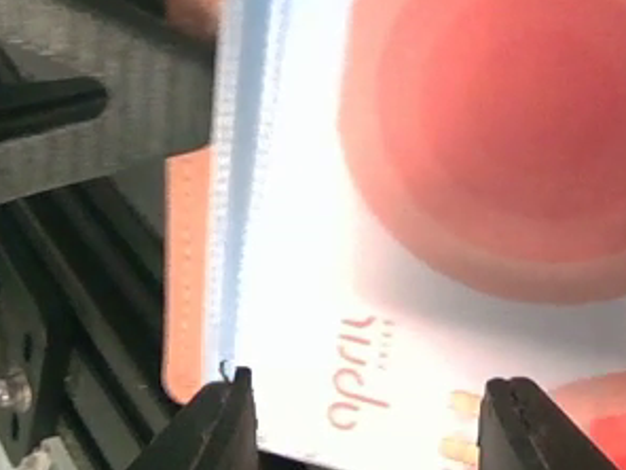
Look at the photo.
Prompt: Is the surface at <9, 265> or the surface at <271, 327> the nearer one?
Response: Of the surface at <9, 265> and the surface at <271, 327>, the shallower in depth is the surface at <271, 327>.

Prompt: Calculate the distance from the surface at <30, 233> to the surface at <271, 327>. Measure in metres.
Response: The segment joining the surface at <30, 233> and the surface at <271, 327> has a length of 0.177 m.

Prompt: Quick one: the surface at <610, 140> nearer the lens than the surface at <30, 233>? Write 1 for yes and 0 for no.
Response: 1

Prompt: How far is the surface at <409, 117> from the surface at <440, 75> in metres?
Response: The Euclidean distance from the surface at <409, 117> to the surface at <440, 75> measures 0.007 m.

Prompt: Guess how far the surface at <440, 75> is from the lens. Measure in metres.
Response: Seen from the camera, the surface at <440, 75> lies at a depth of 0.107 m.

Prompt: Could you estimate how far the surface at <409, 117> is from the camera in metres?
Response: The surface at <409, 117> is at a depth of 0.110 m.

